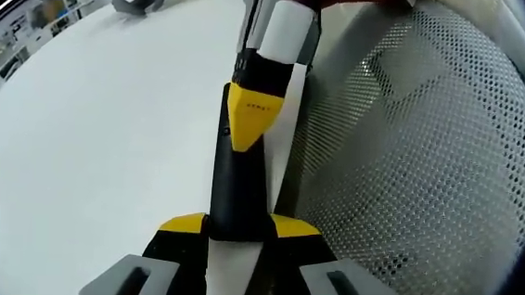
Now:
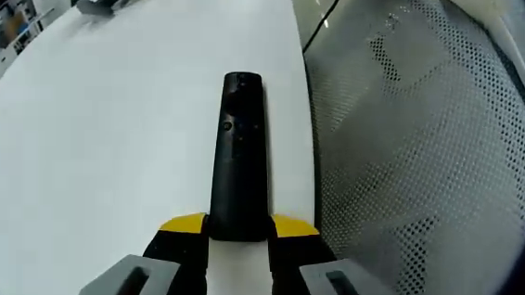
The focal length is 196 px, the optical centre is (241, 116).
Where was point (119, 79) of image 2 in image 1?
[135, 73]
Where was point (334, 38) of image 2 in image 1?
[334, 56]
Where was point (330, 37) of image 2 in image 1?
[330, 55]
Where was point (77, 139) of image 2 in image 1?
[88, 117]
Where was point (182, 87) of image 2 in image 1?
[185, 88]
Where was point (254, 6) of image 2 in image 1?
hidden
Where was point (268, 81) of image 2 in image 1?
hidden
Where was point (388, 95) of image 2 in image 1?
[377, 113]
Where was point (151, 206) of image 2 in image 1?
[130, 182]
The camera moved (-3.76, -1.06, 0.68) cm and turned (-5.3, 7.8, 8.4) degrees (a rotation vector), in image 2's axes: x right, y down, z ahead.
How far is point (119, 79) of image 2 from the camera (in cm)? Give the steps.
In image 1: (135, 73)
Lens distortion: too large to triangulate
Depth ≈ 21.8 cm
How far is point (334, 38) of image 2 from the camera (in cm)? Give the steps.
In image 1: (334, 56)
Lens distortion: too large to triangulate
Depth ≈ 20.1 cm
